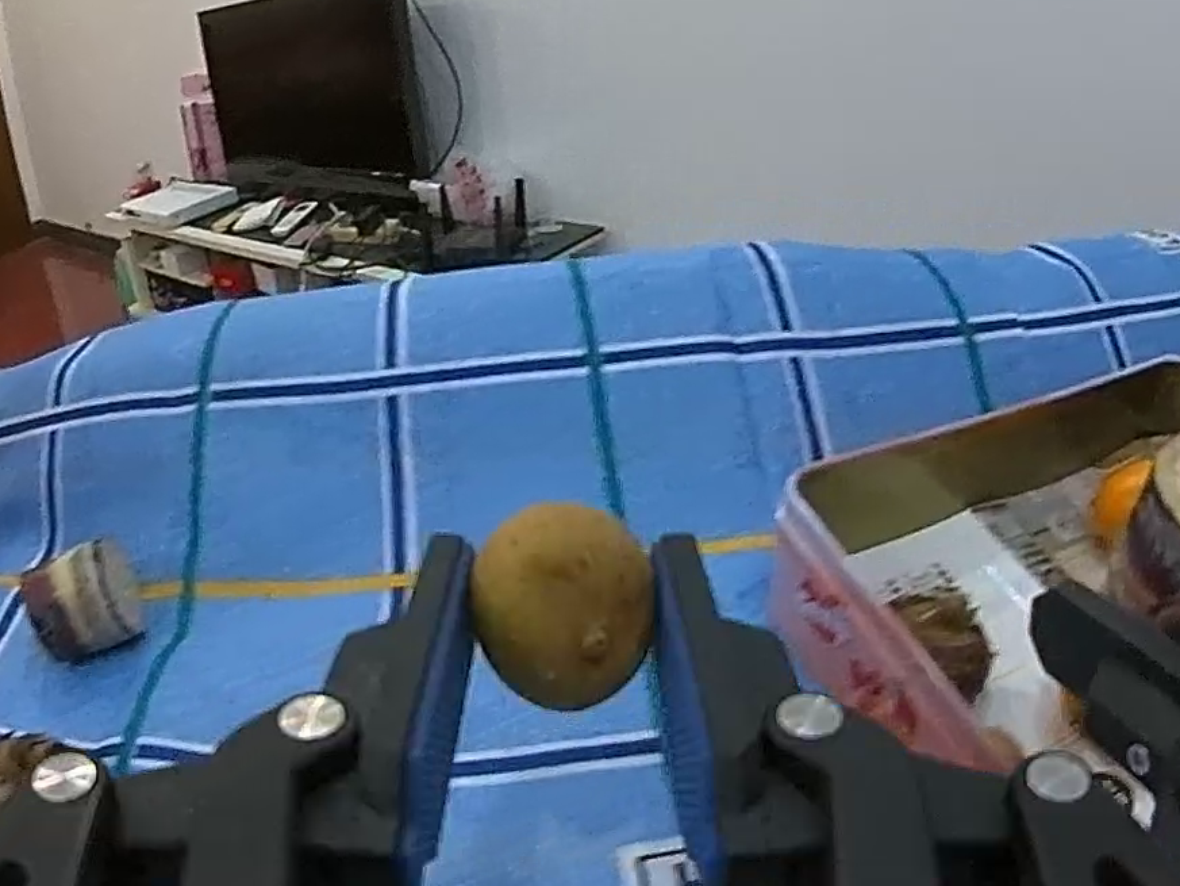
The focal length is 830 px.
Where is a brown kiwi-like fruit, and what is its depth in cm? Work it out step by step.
Pixel: (557, 578)
Endpoints: (562, 503), (562, 709)
Span in the image = 709 - 503 = 206 px
Physical span ≈ 2.8 cm
Depth = focal length · physical span / span in the image = 830 · 2.8 / 206 = 11.3 cm
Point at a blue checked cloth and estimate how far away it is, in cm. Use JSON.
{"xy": [272, 456], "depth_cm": 29.9}
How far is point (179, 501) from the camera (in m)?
0.29
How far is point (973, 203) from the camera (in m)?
1.17
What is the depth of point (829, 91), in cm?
124.9
